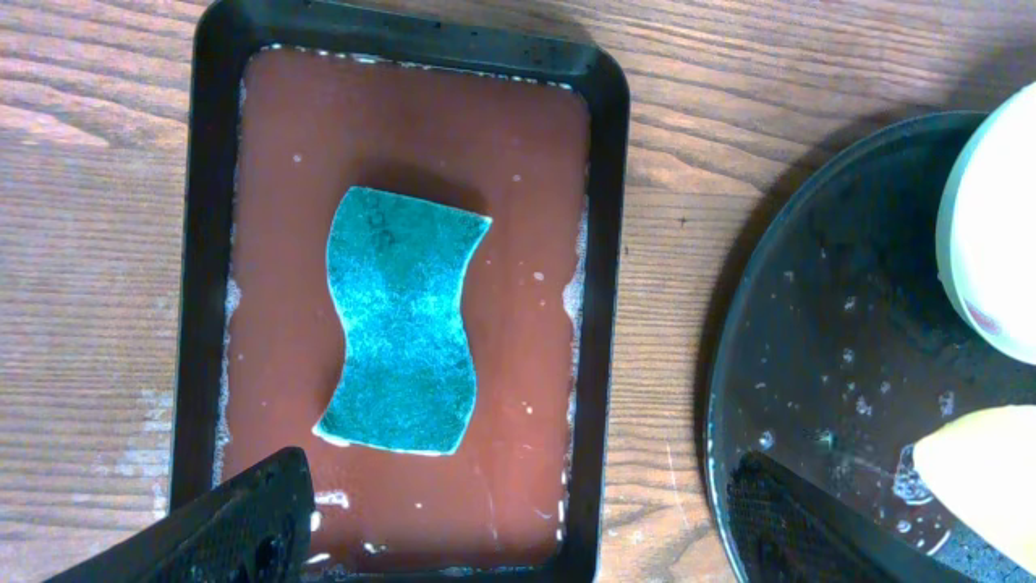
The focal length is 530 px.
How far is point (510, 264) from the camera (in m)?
0.274
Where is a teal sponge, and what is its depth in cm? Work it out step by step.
Pixel: (402, 319)
Opposite edges: (389, 450), (412, 199)
Apparent span = sqrt((412 - 389)^2 + (450 - 199)^2) = 252 px
Physical span ≈ 11.5 cm
Depth = focal length * physical span / apparent span = 530 * 11.5 / 252 = 24.2 cm
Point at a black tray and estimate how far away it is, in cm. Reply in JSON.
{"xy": [810, 324], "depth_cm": 30.9}
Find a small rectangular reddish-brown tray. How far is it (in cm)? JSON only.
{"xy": [275, 146], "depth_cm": 24.8}
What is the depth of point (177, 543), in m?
0.061
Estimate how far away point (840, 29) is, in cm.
31.5
